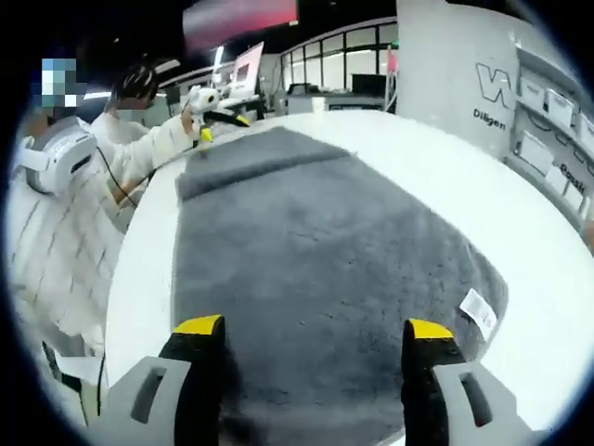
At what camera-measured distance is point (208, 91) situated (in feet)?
1.268

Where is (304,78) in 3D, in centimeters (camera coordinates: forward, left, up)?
(460.0, 6.6, 454.3)

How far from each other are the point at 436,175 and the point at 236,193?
39.0 centimetres

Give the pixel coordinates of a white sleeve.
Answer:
(139, 149)

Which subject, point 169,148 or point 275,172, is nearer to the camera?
point 275,172

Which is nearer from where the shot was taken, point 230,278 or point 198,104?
point 230,278

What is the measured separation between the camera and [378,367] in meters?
0.110

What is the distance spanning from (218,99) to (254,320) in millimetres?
570

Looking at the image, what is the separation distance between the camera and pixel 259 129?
0.646m

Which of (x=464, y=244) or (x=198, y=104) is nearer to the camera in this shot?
(x=464, y=244)

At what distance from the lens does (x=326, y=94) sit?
7.438ft

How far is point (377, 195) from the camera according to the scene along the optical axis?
0.887ft

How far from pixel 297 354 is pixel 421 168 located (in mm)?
409

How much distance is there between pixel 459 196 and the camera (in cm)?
27.6

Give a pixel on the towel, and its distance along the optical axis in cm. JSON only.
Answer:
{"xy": [316, 242], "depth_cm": 20.9}

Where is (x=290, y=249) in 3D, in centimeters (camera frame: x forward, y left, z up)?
(20.3, 1.8, -2.0)

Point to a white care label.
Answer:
[480,312]

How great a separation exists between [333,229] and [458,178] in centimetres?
34.6

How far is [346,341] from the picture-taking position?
0.424ft

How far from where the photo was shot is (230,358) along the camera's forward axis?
11.9cm
